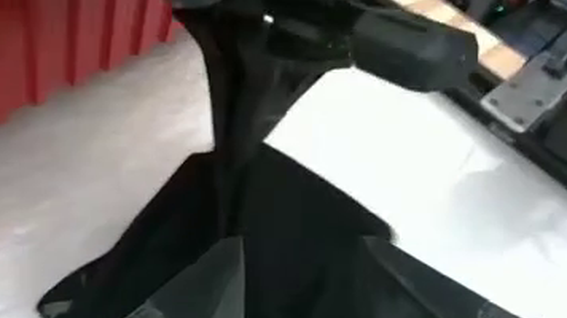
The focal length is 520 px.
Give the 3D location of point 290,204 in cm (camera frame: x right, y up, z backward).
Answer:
(0.5, -3.3, -37.1)

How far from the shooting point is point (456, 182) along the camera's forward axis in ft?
1.562

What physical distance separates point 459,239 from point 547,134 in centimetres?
17.2

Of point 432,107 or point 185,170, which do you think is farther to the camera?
point 432,107

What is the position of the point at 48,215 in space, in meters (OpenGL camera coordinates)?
(-0.150, -0.036, -0.318)

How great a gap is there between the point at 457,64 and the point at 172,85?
0.964ft

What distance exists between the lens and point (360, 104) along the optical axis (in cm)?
51.0

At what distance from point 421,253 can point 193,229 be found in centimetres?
18.4

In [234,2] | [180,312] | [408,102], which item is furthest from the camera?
[408,102]

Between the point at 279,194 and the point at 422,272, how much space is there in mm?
287

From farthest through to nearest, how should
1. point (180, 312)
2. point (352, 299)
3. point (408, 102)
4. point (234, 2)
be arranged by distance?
point (408, 102), point (352, 299), point (234, 2), point (180, 312)

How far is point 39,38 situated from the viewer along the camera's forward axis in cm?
26.8

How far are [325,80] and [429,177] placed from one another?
0.138 metres

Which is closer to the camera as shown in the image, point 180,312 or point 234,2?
point 180,312

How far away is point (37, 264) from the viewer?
0.294 meters

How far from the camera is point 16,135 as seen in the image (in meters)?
0.353

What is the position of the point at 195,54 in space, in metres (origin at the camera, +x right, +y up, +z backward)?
(-0.083, 0.097, -0.479)

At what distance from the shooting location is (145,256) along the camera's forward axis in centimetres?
30.3

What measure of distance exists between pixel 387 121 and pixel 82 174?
0.290m

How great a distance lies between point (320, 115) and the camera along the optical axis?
478mm

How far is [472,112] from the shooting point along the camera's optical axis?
0.554 metres

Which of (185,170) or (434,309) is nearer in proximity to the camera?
(434,309)

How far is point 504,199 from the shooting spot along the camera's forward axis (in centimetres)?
48.1
